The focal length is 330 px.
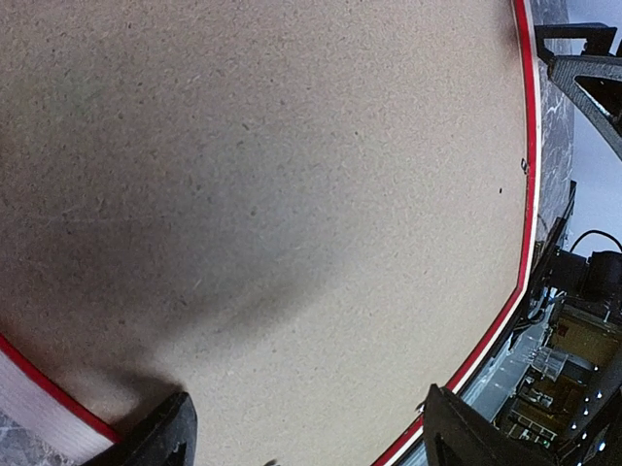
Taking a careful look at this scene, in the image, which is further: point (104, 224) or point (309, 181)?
point (309, 181)

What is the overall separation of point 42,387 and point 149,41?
8.9 centimetres

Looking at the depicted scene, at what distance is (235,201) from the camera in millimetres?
88

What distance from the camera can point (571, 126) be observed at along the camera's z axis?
15.32 inches

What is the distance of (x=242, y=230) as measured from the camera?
92 mm

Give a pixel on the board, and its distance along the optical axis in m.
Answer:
[292, 193], 0.097 m

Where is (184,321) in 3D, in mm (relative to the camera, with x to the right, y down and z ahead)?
(-34, 25, 89)

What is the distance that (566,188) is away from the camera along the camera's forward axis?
1.429 feet

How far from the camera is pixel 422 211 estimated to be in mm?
142

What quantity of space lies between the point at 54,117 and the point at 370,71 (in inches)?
3.67

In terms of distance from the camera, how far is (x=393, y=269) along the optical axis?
141 mm

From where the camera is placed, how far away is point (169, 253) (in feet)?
0.265

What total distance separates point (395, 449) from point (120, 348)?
0.781 feet

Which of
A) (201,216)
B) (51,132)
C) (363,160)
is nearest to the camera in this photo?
(51,132)

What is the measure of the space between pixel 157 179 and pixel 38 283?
40 mm

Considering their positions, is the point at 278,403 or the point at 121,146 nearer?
the point at 121,146

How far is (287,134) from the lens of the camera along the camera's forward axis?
3.55 inches

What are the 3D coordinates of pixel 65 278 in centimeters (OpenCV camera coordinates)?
(-5.7, 1.1, 6.6)
